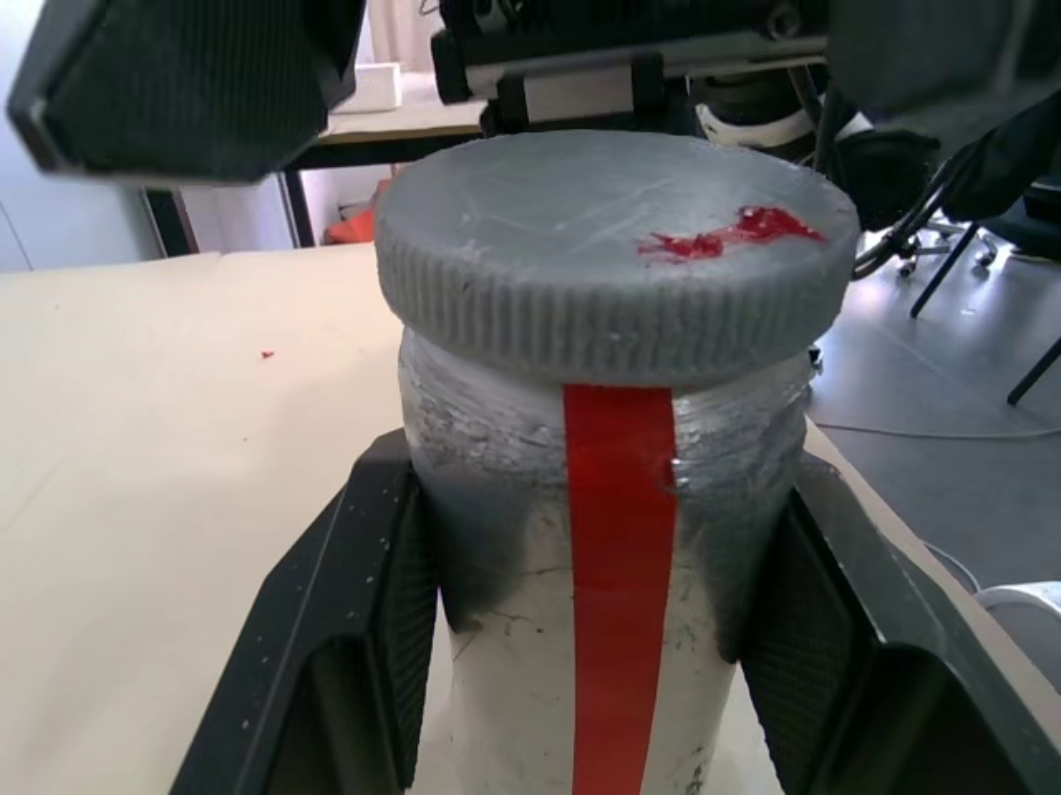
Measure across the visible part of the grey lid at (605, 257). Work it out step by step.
Real size ~ 4.5 cm
Opposite edges: (376, 245), (849, 270)
Size in pixels = sqrt((849 - 376)**2 + (270 - 245)**2) = 474 px
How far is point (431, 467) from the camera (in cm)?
6.9
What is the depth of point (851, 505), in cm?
7.0
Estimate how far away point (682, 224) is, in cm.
6.2
